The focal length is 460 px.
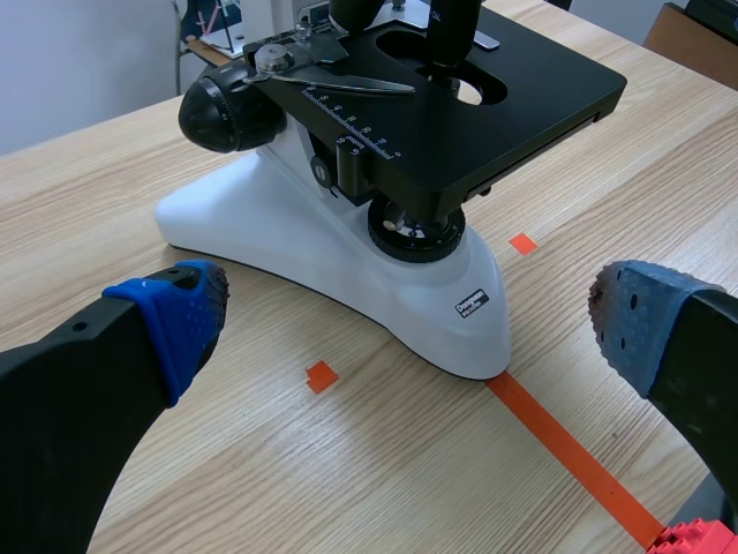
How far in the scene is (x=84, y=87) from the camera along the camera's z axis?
1.144 metres

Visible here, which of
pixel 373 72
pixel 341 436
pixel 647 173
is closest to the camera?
pixel 373 72

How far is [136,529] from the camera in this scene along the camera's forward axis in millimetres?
259

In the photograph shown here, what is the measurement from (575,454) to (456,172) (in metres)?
0.213

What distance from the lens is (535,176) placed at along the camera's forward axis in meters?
0.459

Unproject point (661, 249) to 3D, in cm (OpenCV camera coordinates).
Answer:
(26.0, -3.2, 40.5)

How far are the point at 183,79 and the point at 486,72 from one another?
51.08 inches

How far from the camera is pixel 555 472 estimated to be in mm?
287

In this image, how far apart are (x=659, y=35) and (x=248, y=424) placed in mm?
1060

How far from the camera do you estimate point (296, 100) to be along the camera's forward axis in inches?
9.00

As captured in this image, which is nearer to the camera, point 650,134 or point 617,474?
point 617,474

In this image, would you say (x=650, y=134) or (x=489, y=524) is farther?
(x=650, y=134)

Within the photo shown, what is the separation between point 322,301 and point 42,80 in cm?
113.5

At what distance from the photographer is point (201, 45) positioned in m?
1.125

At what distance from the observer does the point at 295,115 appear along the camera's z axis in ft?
0.771

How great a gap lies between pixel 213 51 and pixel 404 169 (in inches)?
44.76

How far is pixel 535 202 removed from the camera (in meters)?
0.435

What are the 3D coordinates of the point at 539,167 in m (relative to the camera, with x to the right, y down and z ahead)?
(0.171, -0.121, 0.467)

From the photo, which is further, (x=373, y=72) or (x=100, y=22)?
(x=100, y=22)

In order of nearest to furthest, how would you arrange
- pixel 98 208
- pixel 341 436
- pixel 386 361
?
pixel 341 436 → pixel 386 361 → pixel 98 208

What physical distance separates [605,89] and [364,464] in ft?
0.824

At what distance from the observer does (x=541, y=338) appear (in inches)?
13.61

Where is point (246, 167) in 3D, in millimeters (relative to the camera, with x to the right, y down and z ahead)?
(-104, -96, 370)
